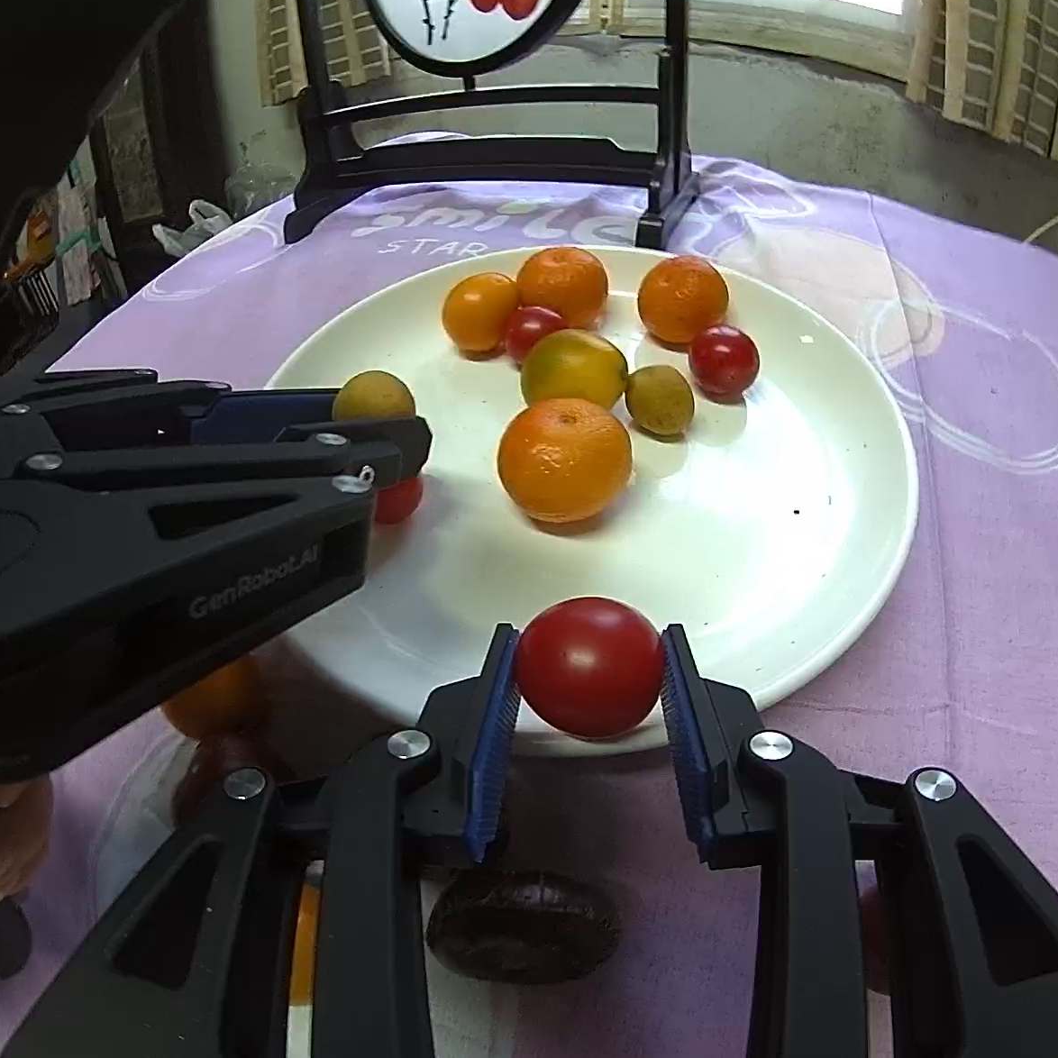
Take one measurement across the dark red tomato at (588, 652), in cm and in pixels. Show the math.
Physical span ≈ 2.9 cm
Edges: (588, 597), (588, 737)
Apparent span = 737 − 597 = 140 px
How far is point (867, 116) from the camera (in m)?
0.702
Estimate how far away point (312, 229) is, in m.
0.445
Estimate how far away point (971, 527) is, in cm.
18.7
